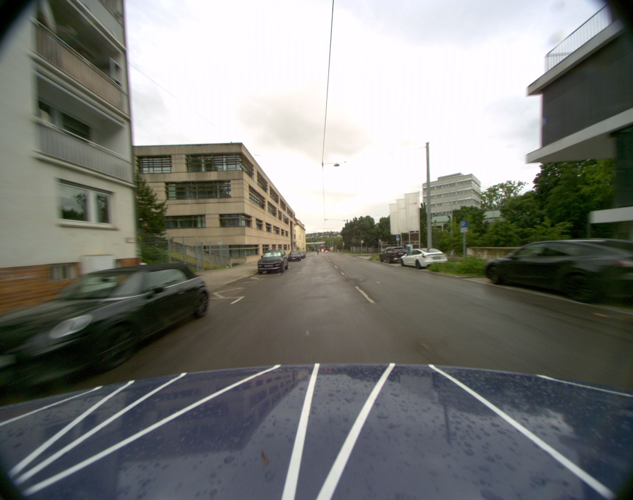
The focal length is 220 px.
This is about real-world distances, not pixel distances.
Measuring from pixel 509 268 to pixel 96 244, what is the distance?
47.4 ft

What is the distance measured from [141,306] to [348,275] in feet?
35.3

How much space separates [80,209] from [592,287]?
55.5ft

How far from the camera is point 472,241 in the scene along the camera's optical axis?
32.0 meters

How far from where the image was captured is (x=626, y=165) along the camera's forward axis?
8.47m

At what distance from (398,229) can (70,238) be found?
32.0 m

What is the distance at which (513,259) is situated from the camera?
24.7ft

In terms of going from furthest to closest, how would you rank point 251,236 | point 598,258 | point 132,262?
1. point 251,236
2. point 132,262
3. point 598,258

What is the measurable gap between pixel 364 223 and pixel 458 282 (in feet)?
212

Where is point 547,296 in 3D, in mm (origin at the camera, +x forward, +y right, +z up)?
(6802, 7045, -1361)

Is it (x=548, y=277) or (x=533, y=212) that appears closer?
(x=548, y=277)

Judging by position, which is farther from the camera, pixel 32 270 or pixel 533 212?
pixel 533 212

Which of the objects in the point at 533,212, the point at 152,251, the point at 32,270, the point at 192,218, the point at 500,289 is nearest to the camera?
the point at 32,270

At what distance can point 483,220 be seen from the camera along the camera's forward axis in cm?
4869

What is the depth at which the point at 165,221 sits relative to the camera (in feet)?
55.5

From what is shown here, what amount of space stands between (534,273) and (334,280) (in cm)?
766

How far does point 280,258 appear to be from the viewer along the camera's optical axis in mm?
17786

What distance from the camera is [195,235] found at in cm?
3004

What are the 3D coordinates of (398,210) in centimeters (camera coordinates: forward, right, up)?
(2943, 1074, 555)

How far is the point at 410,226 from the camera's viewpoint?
86.3 feet

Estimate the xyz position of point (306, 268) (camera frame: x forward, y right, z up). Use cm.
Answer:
(2075, -108, -147)

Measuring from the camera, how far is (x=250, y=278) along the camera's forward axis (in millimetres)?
15447
